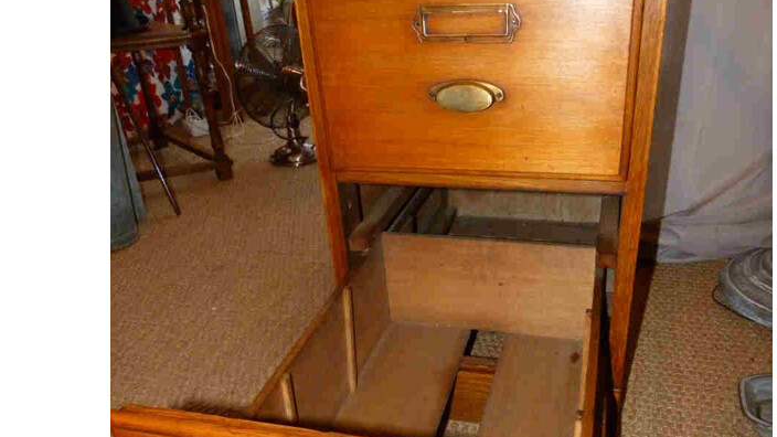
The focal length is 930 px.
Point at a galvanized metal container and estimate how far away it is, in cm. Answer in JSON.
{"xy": [748, 286], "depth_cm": 145.0}
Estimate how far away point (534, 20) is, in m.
0.859
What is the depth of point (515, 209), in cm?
148.3
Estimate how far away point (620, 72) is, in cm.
86.8
